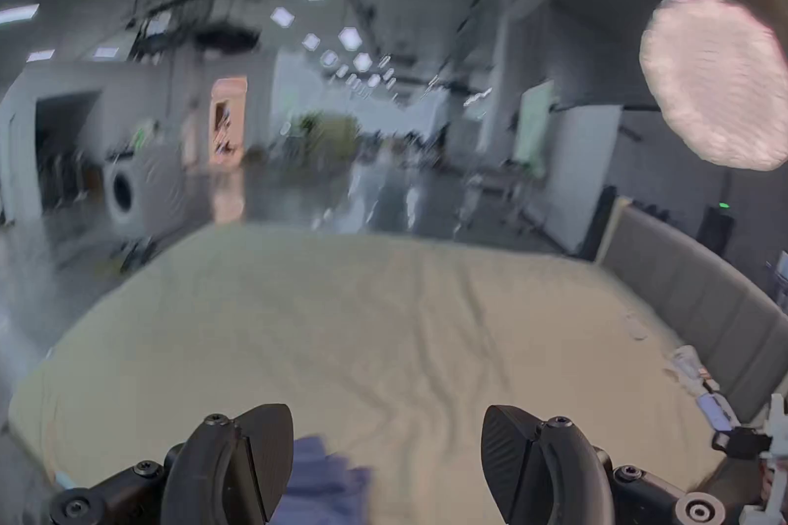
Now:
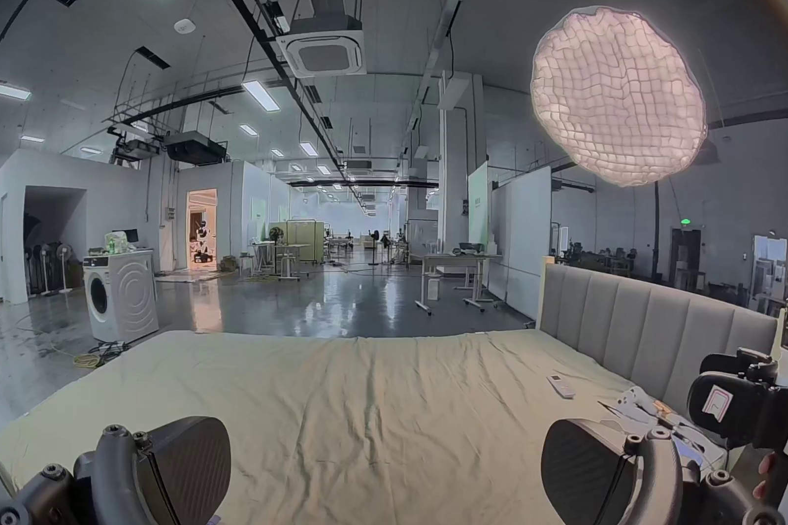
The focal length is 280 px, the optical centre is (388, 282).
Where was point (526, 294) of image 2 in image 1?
[567, 225]
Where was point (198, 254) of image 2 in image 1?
[219, 146]
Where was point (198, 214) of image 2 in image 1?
[222, 104]
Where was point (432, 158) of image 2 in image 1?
[482, 66]
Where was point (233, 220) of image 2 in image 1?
[261, 110]
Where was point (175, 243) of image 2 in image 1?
[197, 135]
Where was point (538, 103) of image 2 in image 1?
[646, 52]
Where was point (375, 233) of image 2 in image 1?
[409, 134]
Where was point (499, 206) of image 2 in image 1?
[552, 131]
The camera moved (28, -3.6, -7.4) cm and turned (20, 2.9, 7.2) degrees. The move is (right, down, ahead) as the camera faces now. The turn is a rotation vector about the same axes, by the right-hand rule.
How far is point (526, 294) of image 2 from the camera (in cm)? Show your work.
In image 1: (567, 225)
Lens distortion: too large to triangulate
Depth: about 320.6 cm
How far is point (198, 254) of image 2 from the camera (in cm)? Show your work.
In image 1: (219, 146)
Lens distortion: too large to triangulate
Depth: about 648.1 cm
